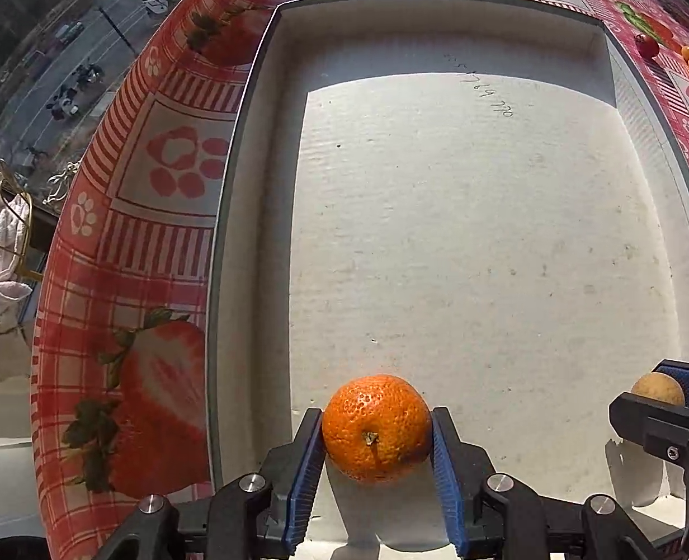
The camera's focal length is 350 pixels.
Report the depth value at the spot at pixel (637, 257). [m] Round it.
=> 0.12 m
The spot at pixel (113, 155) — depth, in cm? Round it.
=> 13 cm
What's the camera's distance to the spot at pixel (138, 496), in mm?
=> 114 mm
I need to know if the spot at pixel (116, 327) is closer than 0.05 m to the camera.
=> no
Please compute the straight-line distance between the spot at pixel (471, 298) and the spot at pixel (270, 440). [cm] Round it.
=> 10 cm
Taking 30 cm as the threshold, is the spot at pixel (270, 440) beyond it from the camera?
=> no
